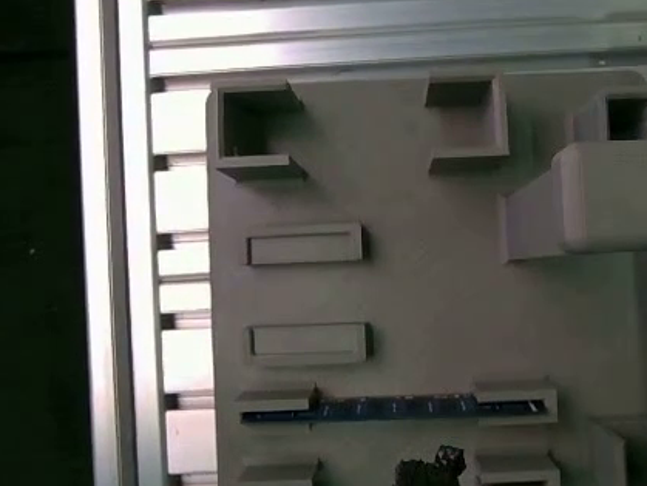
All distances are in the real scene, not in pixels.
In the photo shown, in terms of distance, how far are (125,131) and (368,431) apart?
0.192 m

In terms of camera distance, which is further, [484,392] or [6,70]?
[6,70]

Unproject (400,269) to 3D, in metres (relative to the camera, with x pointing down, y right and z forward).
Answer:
(0.013, 0.038, 0.294)

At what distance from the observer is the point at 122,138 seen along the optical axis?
12.66 inches

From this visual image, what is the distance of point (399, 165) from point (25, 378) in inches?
43.66

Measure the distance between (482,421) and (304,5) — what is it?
220 mm

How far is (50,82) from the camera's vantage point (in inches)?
47.73

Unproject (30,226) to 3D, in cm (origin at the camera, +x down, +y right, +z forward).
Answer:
(-3.2, -54.7, 120.5)

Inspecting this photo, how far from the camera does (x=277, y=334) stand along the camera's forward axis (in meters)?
0.291

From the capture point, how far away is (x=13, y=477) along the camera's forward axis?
118.3 centimetres

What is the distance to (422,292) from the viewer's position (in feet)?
0.958

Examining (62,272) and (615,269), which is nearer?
(615,269)

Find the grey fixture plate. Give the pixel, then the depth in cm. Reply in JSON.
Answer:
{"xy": [423, 253], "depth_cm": 29.3}

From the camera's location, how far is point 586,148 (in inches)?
6.02

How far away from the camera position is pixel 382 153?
297mm

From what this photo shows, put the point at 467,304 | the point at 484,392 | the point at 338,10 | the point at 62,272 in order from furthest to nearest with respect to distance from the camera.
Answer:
the point at 62,272, the point at 338,10, the point at 467,304, the point at 484,392

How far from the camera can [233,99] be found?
28.0cm

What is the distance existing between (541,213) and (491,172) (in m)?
0.102
